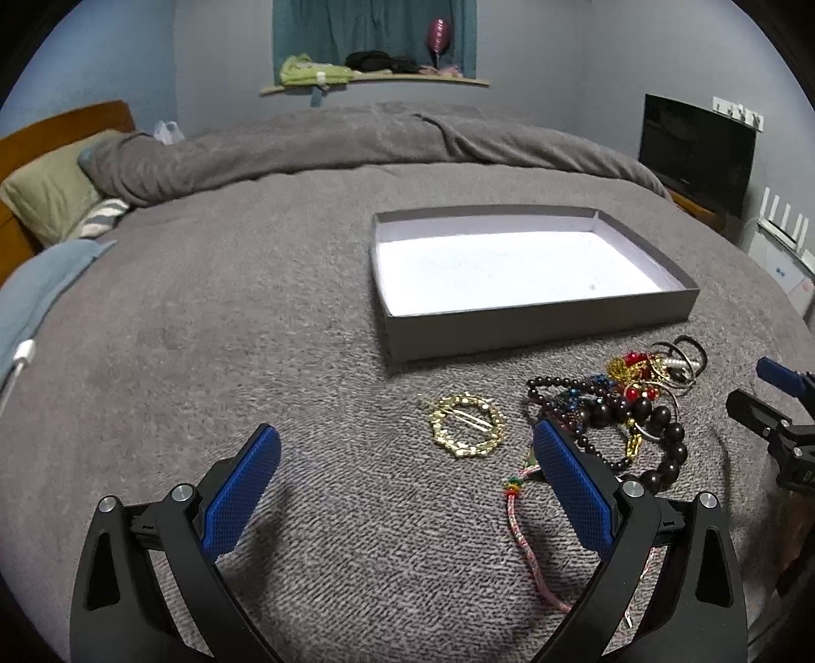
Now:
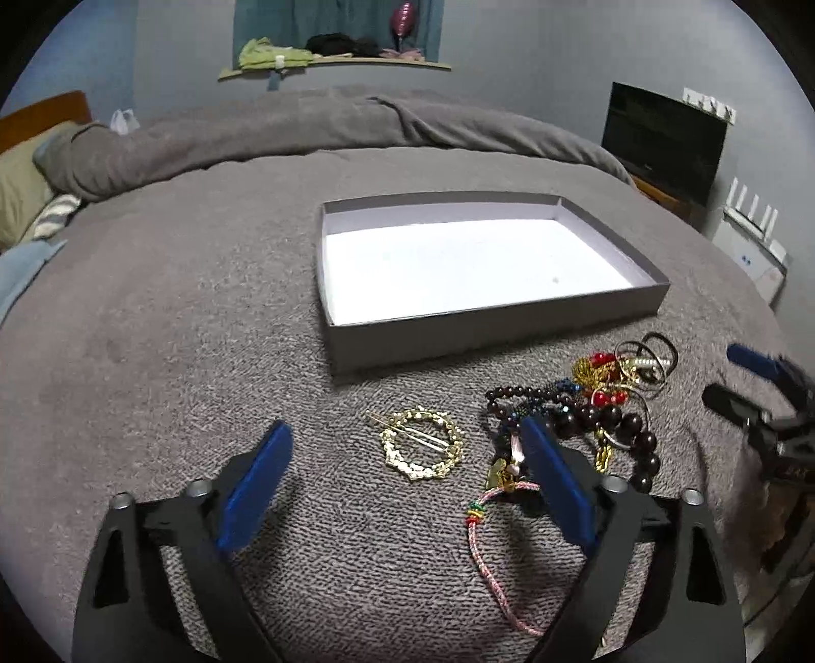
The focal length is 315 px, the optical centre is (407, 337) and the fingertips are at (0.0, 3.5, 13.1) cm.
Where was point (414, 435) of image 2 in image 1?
[461, 416]
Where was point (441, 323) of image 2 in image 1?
[487, 319]
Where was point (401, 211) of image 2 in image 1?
[449, 222]
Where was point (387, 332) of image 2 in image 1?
[439, 324]
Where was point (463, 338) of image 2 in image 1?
[507, 334]
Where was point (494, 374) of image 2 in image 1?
[534, 368]
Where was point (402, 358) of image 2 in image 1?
[451, 351]
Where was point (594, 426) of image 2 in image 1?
[626, 416]
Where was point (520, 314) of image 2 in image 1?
[559, 314]
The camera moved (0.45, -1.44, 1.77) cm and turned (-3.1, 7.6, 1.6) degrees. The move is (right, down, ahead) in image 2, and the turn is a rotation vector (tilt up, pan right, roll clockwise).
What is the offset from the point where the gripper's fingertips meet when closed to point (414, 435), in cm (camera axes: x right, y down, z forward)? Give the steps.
Match in image 1: (461, 416)
Lens distortion: small
With the camera's turn undone = (461, 416) rotated by (3.1, -7.6, -1.6) degrees = (420, 396)
Shift in y = 396 - 435 = -39 px
Pixels from centre = 396 - 337 = 59 px
Depth = (focal length × move down - pixels from centre × move ahead) / shift = (315 × (-1.44) - 59 × 1.77) / (-39) = (-453.6 - 104.43) / (-39) = -558.03 / (-39) = 14.3 cm
Right of the camera ≈ 0.3 cm
Down from the camera ≈ 4.6 cm
From the fingertips = (right, down, depth) - fingertips = (0.3, 4.6, 14.3) - (0.0, 3.5, 13.1) = (0.3, 1.1, 1.2) cm
Between the fingers? maybe
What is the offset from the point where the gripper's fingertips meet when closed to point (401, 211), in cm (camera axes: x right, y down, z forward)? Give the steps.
Match in image 1: (449, 222)
Lens distortion: small
With the camera's turn undone = (449, 222) rotated by (3.1, -7.6, -1.6) degrees = (404, 203)
Shift in y = 203 - 211 = -8 px, too small to triangulate
Depth by eye ≈ 30.6 cm
Right of the camera ≈ -0.6 cm
Down from the camera ≈ -13.0 cm
From the fingertips = (right, down, depth) - fingertips = (-0.6, -13.0, 30.6) - (0.0, 3.5, 13.1) = (-0.6, -16.5, 17.5) cm
Between the fingers? no
